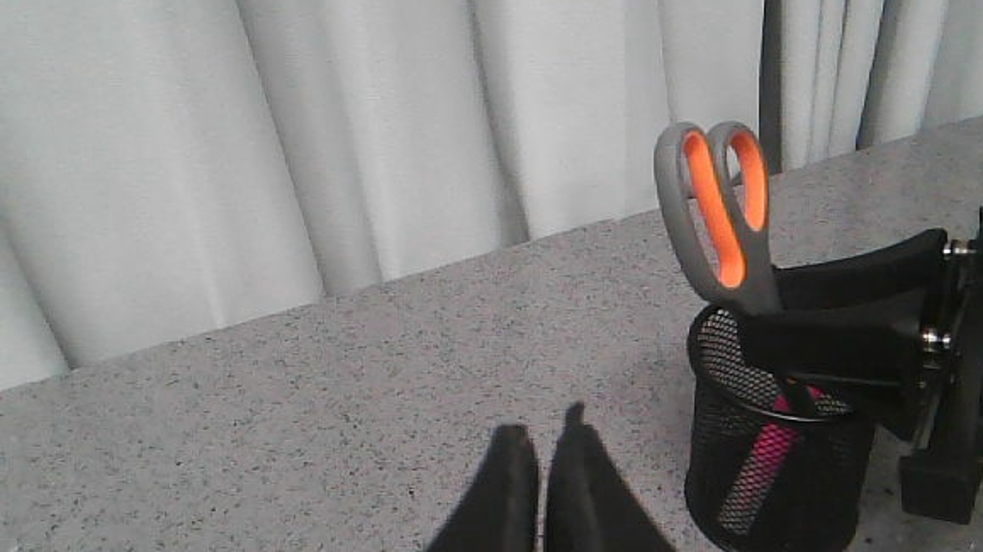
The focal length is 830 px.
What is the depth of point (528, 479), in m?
0.09
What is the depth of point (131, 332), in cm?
54.5
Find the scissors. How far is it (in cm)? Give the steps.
Location: (691, 157)
Opposite edges: (707, 134), (724, 306)
Apparent size = sqrt((724 - 707)**2 + (306 - 134)**2) = 173 px
Physical size ~ 6.5 cm
Depth = focal length * physical size / apparent size = 830 * 6.5 / 173 = 31.2 cm
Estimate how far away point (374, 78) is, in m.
0.50
